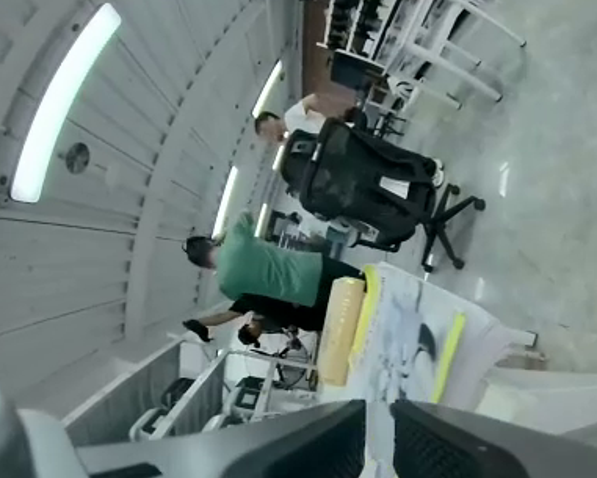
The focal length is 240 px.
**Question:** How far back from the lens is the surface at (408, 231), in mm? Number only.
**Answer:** 1219

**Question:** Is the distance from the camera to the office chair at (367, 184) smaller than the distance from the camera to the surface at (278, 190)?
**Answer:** Yes.

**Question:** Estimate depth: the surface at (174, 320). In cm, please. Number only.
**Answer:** 366.1

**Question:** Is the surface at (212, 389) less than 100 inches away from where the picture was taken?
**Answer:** Yes.

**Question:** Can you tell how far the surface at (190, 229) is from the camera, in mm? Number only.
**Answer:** 3920

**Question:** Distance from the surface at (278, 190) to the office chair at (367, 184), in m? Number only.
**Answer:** 4.675

